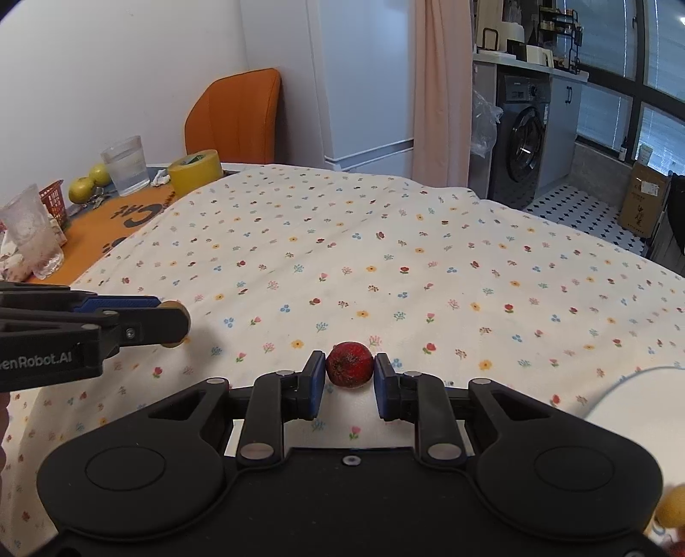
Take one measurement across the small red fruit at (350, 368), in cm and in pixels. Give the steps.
Real size ≈ 2.2 cm
Opposite edges: (350, 341), (350, 388)
Size in the image = 388 - 341 = 47 px
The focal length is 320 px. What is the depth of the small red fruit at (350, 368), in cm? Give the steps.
Depth = focal length * real size / size in the image = 320 * 2.2 / 47 = 15.0 cm
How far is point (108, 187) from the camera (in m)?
0.548
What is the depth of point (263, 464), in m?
0.053
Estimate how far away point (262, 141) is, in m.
0.842
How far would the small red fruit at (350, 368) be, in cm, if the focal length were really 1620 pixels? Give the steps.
Depth = focal length * real size / size in the image = 1620 * 2.2 / 47 = 75.8 cm
